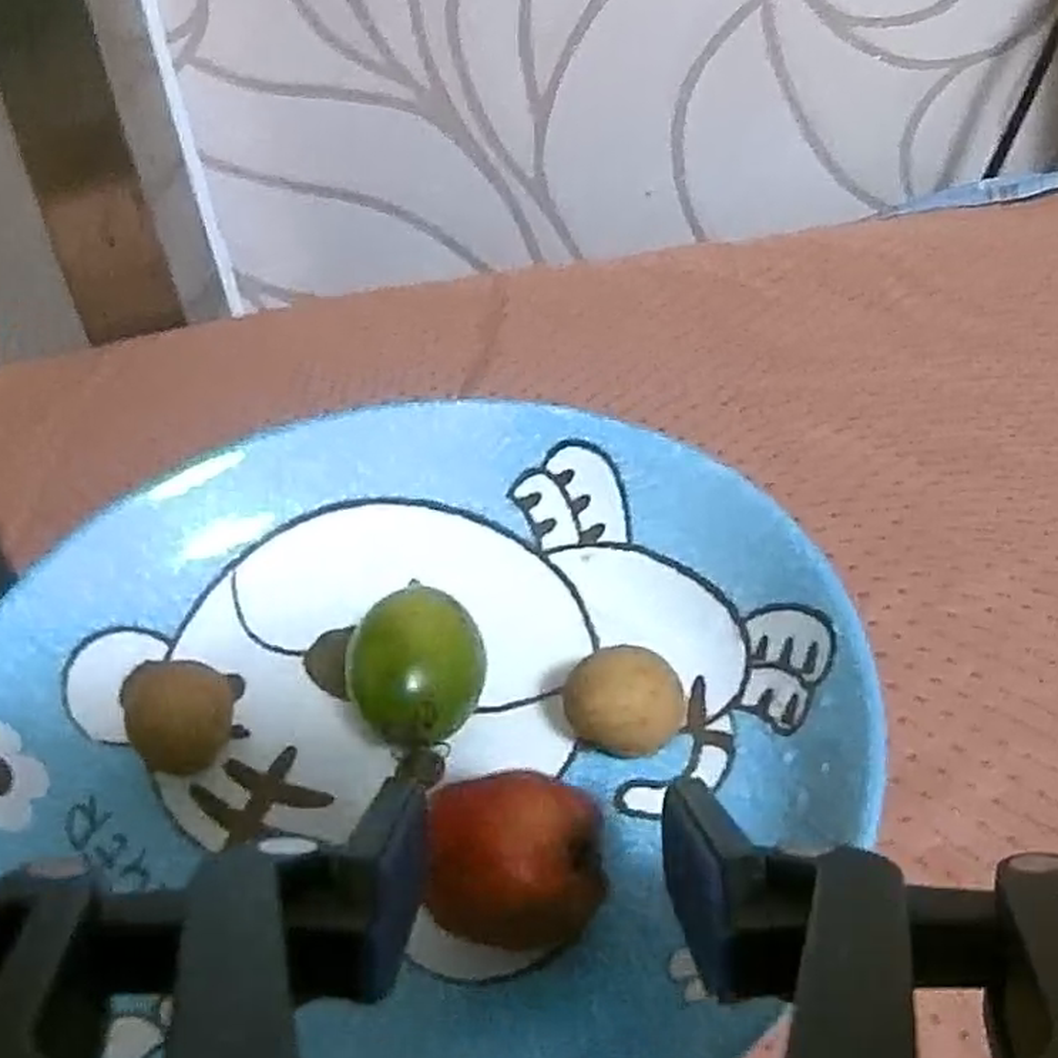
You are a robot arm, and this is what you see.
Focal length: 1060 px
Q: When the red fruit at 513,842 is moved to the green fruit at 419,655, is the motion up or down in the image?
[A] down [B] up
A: B
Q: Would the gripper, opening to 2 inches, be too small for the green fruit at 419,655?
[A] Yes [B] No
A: B
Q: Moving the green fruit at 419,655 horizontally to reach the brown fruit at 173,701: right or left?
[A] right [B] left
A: B
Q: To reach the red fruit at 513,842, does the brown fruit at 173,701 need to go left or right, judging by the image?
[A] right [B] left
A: A
